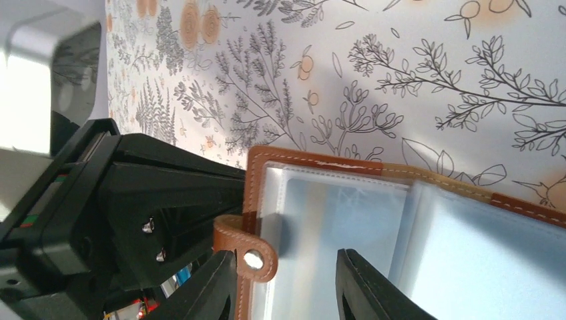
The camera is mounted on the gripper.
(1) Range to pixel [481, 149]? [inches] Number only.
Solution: 4.1
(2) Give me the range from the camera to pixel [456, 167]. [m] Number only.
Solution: 0.110
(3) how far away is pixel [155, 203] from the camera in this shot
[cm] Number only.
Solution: 12.3
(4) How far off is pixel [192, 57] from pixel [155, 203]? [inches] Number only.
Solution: 7.4
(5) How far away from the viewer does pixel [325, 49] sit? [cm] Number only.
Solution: 15.1
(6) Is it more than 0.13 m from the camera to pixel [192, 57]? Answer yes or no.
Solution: yes
